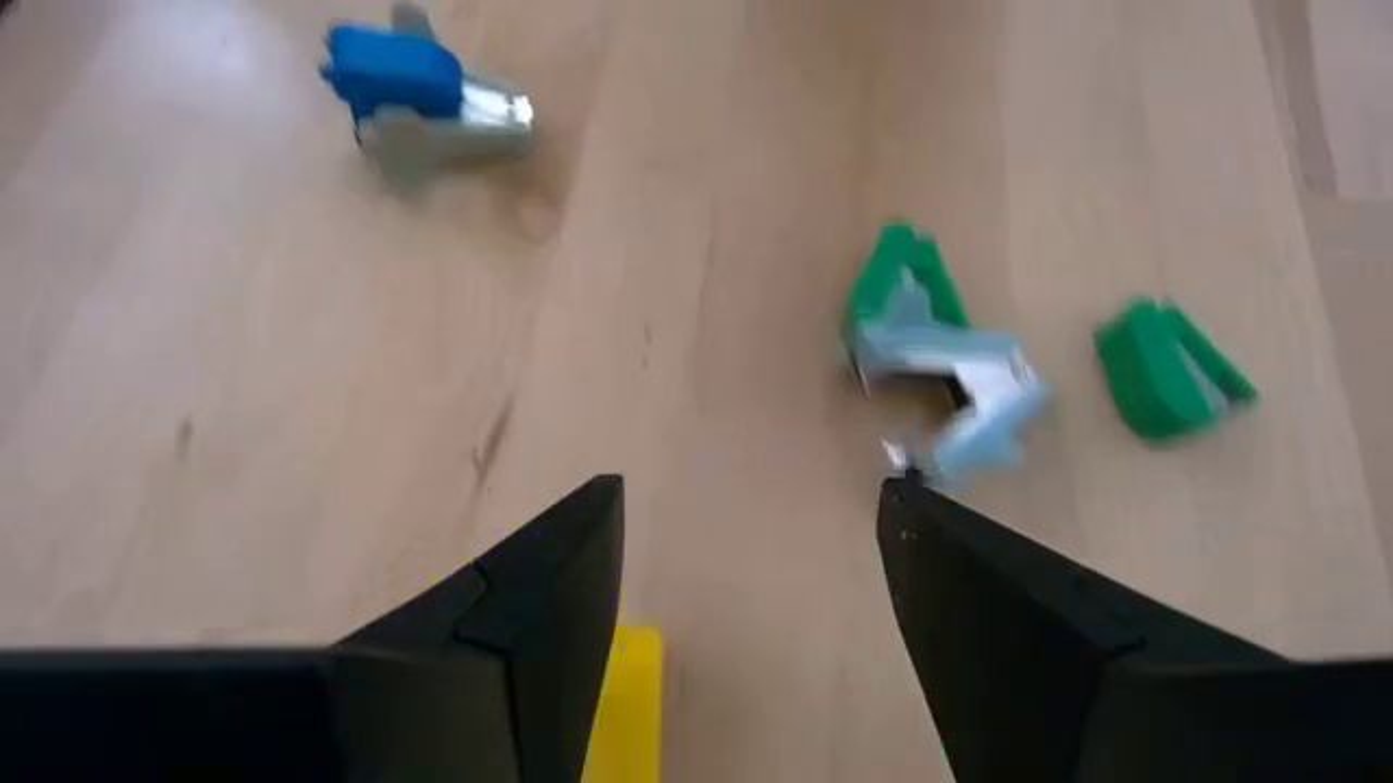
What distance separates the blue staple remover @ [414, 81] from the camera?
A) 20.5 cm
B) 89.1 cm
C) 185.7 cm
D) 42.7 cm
A)

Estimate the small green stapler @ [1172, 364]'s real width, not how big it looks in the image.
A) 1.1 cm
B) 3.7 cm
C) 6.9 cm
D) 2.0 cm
B)

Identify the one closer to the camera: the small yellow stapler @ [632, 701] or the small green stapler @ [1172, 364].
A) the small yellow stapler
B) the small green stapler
A)

